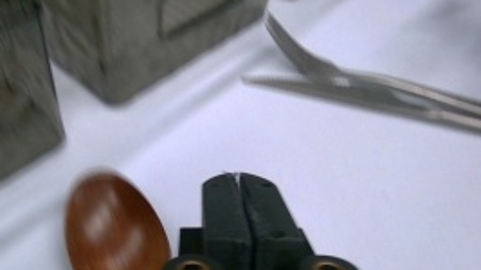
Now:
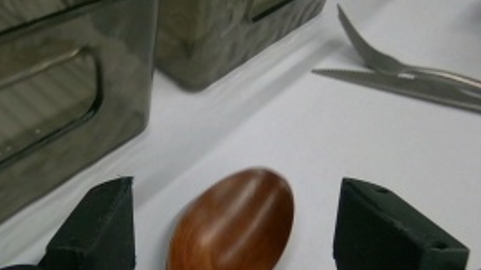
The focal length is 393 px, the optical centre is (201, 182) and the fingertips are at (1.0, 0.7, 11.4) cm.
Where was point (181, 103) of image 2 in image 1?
[101, 118]
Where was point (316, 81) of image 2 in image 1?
[245, 92]
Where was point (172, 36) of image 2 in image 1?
[86, 55]
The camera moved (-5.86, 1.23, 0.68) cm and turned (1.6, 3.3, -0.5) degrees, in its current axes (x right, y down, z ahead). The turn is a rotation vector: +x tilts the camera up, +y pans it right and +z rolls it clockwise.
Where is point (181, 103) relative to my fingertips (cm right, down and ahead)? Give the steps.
In image 1: (101, 118)
Lens distortion: small
Corrected for the turn = (101, 118) rotated by (-1.6, -3.3, 0.5) degrees = (78, 127)
Disparity in x = 78 - 181 = -103 px
Pixels from centre = 78 - 201 = -123 px
Depth = (focal length * move right - pixels from centre * move ahead) / disparity = (393 * (-5.86) - (-123) * 0.68) / (-103) = (-2302.98 - (-83.64)) / (-103) = -2219.34 / (-103) = 21.5 cm
Right of the camera = (x - centre x) * depth / focal length = (181 - 201) * 21.5 / 393 = -1.1 cm
Down from the camera = (y - centre y) * depth / focal length = (103 - 182) * 21.5 / 393 = -4.3 cm
Offset = (right, down, depth) - fingertips = (-1.1, -4.3, 21.5) - (1.0, 0.7, 11.4) = (-2.1, -5.0, 10.1) cm
Is that point where the fingertips would close? no
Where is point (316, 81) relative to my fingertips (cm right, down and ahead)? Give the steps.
In image 1: (245, 92)
Lens distortion: small
Corrected for the turn = (245, 92) rotated by (-1.6, -3.3, 0.5) degrees = (223, 104)
Disparity in x = 223 - 316 = -93 px
Pixels from centre = 223 - 201 = 22 px
Depth = (focal length * move right - pixels from centre * move ahead) / disparity = (393 * (-5.86) - 22 * 0.68) / (-93) = (-2302.98 - 14.96) / (-93) = -2317.94 / (-93) = 24.9 cm
Right of the camera = (x - centre x) * depth / focal length = (316 - 201) * 24.9 / 393 = 7.3 cm
Down from the camera = (y - centre y) * depth / focal length = (81 - 182) * 24.9 / 393 = -6.4 cm
Offset = (right, down, depth) - fingertips = (7.3, -6.4, 24.9) - (1.0, 0.7, 11.4) = (6.3, -7.1, 13.5) cm
Is that point where the fingertips would close? no
